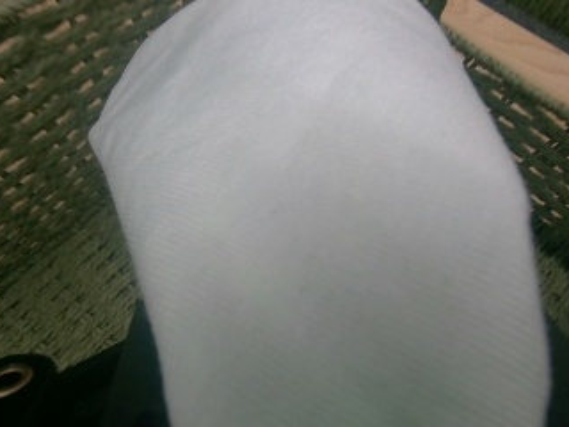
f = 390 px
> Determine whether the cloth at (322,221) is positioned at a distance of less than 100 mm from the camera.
yes
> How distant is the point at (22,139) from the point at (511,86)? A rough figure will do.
217 mm
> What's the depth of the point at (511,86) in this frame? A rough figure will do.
183 mm
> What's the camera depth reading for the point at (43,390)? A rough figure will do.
61 mm
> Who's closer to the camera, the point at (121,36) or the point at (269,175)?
the point at (269,175)
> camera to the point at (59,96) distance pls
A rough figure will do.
154 mm
